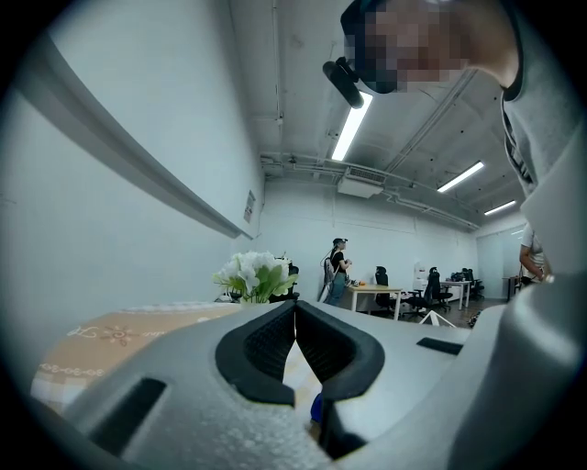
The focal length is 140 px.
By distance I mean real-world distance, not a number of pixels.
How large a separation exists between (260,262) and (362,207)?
3.653m

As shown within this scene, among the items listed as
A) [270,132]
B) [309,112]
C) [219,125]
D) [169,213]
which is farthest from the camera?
[270,132]

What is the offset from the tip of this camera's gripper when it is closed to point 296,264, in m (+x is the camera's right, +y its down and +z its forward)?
(0.057, 0.639, 2.835)

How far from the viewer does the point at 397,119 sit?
5.364 ft

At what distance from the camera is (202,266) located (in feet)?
4.632

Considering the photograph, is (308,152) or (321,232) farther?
(321,232)

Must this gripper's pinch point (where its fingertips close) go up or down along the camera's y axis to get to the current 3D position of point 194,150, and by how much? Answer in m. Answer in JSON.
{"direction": "up", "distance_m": 0.719}

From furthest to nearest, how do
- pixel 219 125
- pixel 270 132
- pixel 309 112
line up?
pixel 270 132, pixel 309 112, pixel 219 125

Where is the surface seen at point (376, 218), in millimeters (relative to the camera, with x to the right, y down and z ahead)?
(2152, -387, 3277)

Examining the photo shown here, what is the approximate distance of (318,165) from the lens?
284.7cm

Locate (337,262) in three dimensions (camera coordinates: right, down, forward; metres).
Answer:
(0.760, 0.502, 2.287)

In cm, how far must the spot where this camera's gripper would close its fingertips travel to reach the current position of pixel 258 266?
15.0

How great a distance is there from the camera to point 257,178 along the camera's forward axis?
8.659ft

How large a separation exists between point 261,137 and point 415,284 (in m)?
4.912

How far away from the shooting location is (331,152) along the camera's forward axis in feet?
8.214

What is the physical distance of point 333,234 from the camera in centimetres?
313.7

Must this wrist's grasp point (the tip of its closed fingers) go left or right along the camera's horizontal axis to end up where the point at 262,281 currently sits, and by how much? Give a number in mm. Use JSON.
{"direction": "left", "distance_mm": 64}

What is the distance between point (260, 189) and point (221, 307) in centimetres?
277.0

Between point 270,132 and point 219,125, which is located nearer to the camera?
point 219,125

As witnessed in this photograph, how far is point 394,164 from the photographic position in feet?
8.098

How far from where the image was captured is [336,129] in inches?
79.93

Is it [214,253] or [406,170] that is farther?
[406,170]

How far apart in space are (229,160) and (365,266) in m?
3.354

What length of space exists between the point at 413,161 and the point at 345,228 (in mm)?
2413

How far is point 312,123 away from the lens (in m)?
1.997

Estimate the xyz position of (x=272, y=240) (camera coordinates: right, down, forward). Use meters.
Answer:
(-0.461, 0.179, 3.032)

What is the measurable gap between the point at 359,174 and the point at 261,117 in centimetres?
212.4
